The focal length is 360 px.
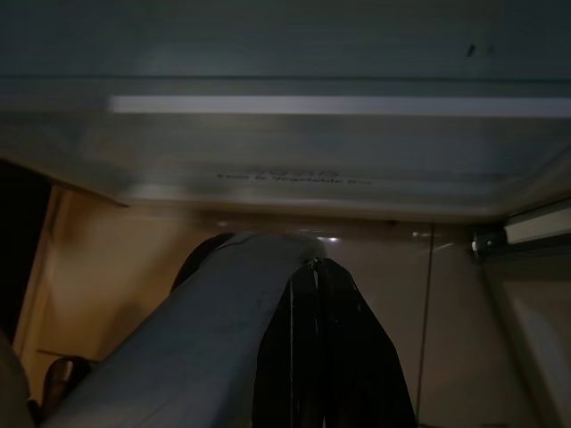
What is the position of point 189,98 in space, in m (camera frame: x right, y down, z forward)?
(-0.064, -0.073, 0.238)

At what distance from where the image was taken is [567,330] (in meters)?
0.32

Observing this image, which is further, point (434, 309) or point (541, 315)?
point (434, 309)

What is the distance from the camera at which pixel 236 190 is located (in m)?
0.44

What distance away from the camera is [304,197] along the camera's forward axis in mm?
442

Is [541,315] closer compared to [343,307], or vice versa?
[343,307]

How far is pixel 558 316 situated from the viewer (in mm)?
324

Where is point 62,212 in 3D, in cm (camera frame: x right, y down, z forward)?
(-35.8, 0.5, 57.5)

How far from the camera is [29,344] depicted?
550 millimetres

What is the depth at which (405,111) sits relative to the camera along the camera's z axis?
0.22 metres

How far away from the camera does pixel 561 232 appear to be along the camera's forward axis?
12.87 inches

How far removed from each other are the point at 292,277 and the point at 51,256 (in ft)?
1.99

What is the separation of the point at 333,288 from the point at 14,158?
0.37 m

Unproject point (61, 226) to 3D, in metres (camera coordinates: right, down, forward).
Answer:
(-0.359, 0.028, 0.572)

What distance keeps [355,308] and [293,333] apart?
0.01 metres

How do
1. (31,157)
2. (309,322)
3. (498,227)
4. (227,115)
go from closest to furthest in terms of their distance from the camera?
(309,322) → (227,115) → (31,157) → (498,227)

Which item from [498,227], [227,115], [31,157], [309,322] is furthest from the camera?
[498,227]

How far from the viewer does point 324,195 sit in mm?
436

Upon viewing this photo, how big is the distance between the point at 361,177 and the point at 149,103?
0.23 m

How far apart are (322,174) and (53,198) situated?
462 millimetres

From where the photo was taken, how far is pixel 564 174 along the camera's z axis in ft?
0.97

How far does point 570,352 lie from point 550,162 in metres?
0.17

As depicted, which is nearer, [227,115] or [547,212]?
[227,115]
